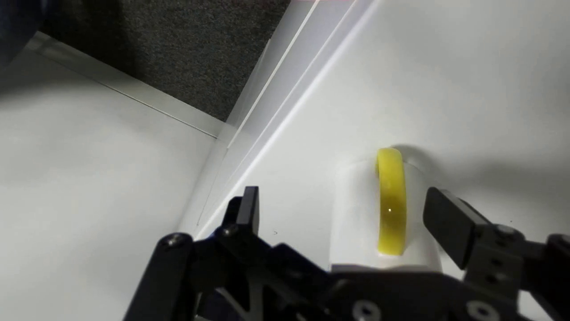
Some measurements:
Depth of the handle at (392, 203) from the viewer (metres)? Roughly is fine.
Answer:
about 0.18 m
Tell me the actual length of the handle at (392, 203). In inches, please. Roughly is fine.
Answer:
about 3 in
